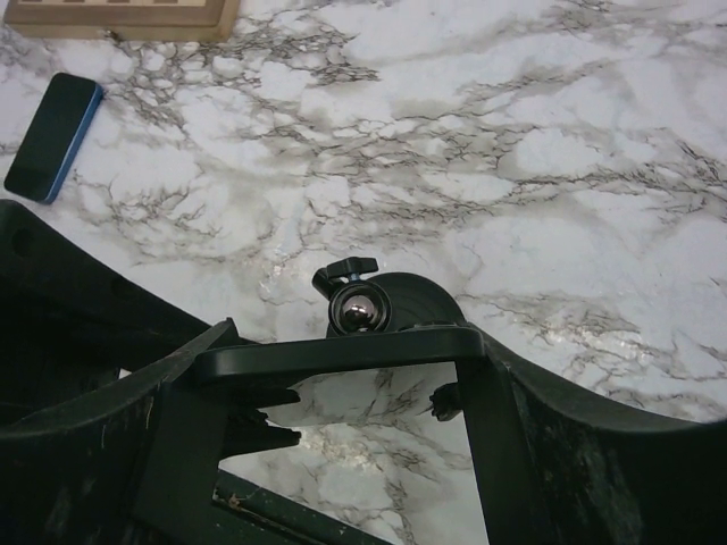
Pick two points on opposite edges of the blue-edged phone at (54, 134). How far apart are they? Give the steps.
Real size ≈ 14.5 cm
Opposite edges: (26, 197), (81, 77)
Size in pixels = √((81 - 26)² + (197 - 77)²) = 132 px
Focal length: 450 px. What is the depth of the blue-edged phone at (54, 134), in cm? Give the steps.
Distance from the camera = focal length · real size / size in pixels = 450 · 14.5 / 132 = 49.4 cm
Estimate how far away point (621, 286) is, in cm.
33.6
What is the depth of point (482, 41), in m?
0.403
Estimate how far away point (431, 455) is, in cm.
34.2
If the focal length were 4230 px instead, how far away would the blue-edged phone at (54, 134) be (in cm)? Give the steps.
Distance from the camera = focal length · real size / size in pixels = 4230 · 14.5 / 132 = 464.7 cm
